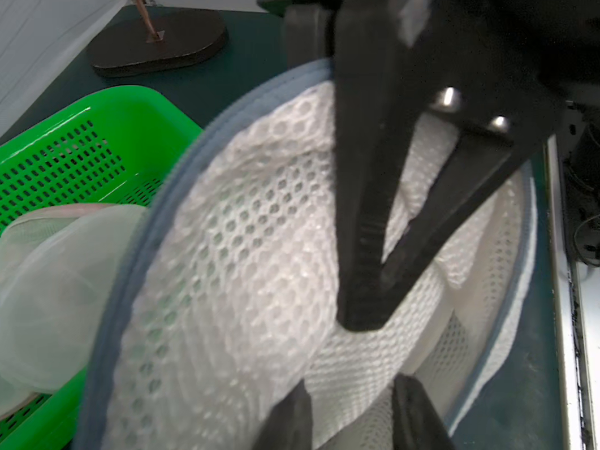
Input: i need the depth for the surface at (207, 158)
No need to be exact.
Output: Close to 71 millimeters.
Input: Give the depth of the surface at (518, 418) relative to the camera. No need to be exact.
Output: It's about 296 millimeters away.
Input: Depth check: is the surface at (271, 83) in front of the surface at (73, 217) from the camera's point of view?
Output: yes
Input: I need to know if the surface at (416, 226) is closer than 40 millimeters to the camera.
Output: no
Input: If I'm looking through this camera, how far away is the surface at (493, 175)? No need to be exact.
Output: It's 93 millimeters away.
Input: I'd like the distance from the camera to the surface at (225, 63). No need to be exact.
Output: About 581 millimeters.
